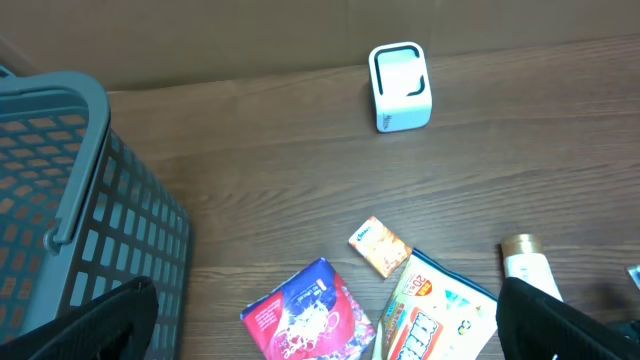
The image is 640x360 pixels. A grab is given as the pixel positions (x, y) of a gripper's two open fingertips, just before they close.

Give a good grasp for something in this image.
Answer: [[361, 267], [395, 230]]

